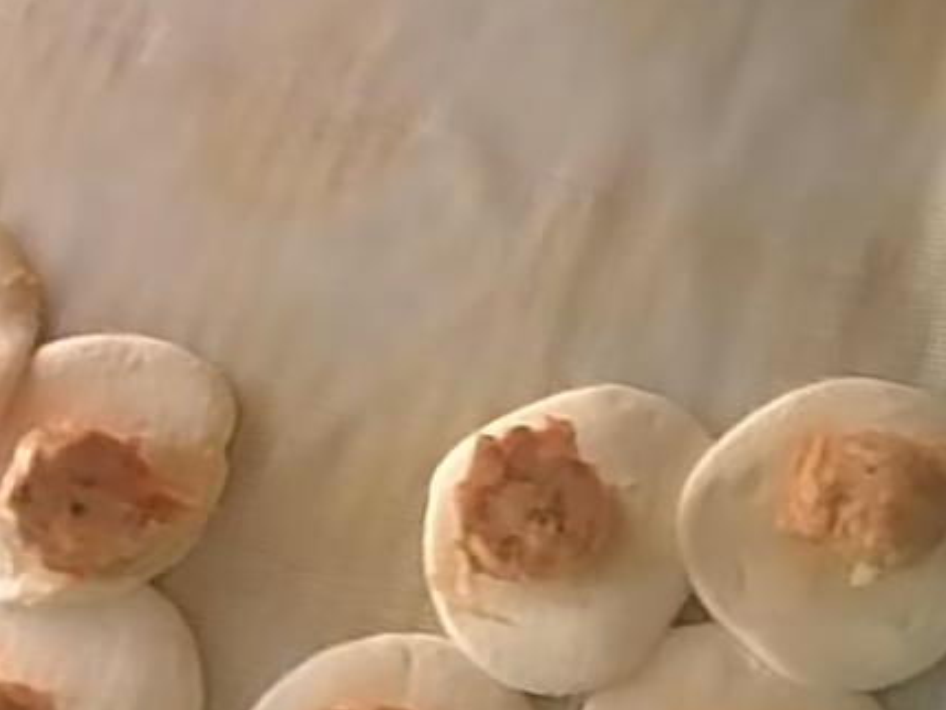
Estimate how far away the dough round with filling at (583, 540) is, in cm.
43.5
